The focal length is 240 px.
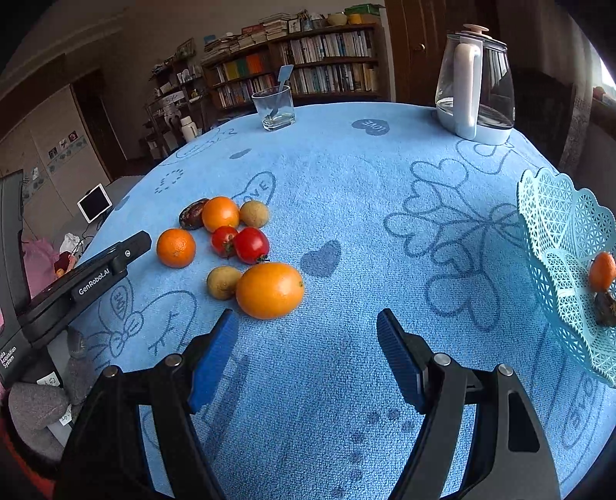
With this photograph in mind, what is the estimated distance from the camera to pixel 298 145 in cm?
31.8

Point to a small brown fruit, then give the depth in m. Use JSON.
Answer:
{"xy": [223, 284], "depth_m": 0.162}

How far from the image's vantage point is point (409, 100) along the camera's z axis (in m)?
1.378

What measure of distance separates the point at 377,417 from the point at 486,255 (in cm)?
14.7

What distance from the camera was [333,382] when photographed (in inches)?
4.78

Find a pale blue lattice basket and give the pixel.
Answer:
(558,231)

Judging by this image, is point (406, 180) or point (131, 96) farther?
point (131, 96)

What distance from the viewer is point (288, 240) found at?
0.665 ft

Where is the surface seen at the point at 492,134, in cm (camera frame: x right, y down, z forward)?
(29.6, -18.6, 25.0)

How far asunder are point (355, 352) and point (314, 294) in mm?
50

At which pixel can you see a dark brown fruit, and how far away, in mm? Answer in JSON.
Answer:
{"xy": [193, 214], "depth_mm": 223}

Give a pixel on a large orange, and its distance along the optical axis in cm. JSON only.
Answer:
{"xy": [270, 290], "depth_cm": 13.9}

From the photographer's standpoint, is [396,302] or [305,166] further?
[305,166]

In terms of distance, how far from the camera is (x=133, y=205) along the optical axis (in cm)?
30.6

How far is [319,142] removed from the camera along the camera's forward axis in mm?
317

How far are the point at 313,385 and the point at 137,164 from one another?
15.115ft

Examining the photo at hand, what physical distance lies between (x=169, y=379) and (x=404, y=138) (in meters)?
0.363

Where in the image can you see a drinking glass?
[275, 108]

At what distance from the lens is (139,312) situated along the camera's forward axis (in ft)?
0.579

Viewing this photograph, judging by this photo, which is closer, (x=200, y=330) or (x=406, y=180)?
(x=200, y=330)

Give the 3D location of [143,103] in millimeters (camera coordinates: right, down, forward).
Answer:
(-2390, -2204, 2363)

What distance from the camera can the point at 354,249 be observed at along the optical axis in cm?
18.3

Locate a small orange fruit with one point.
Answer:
(601, 271)
